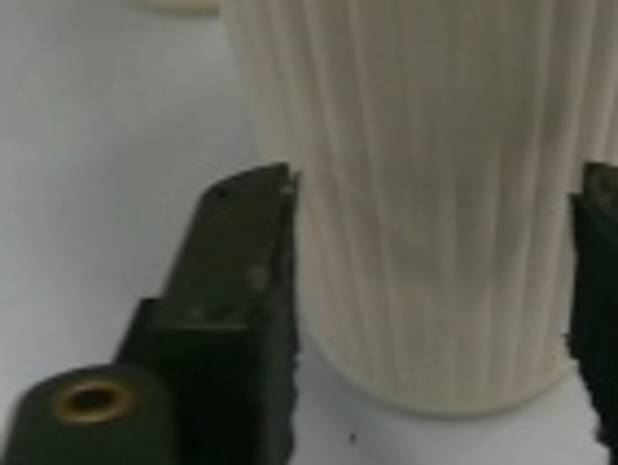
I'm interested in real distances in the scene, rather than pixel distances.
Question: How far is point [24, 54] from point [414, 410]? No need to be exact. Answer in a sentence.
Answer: The actual distance between point [24, 54] and point [414, 410] is close to 13 cm.

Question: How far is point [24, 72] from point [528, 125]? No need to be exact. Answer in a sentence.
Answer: The actual distance between point [24, 72] and point [528, 125] is close to 16 cm.

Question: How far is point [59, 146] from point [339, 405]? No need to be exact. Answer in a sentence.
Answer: The actual distance between point [59, 146] and point [339, 405] is close to 9 cm.

